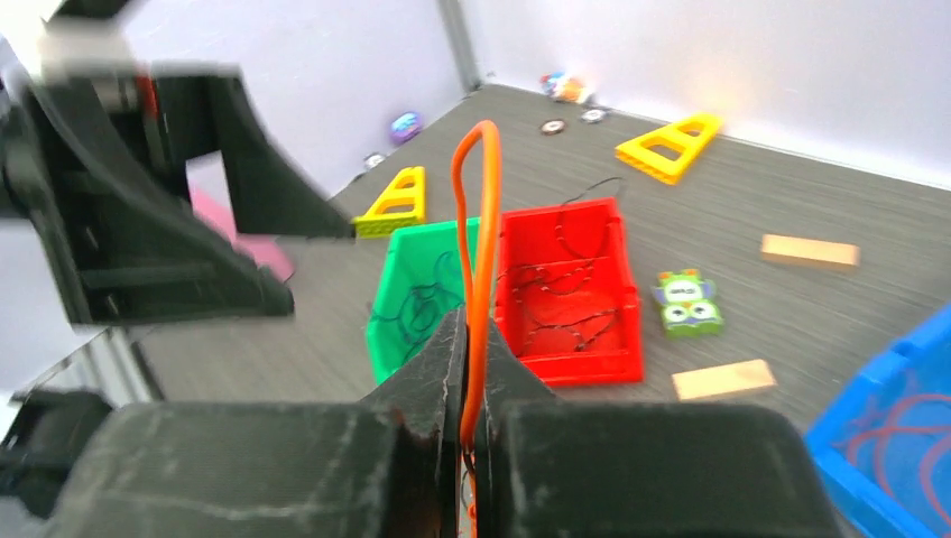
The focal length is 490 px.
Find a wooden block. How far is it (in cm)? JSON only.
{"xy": [721, 381], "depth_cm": 40.1}
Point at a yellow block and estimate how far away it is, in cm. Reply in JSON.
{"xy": [684, 137], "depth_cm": 62.3}
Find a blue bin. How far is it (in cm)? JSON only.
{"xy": [879, 436], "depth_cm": 35.1}
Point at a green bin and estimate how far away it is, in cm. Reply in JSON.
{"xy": [421, 291], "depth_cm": 54.7}
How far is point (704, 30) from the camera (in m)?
0.579
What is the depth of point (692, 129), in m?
0.645
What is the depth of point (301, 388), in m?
0.532
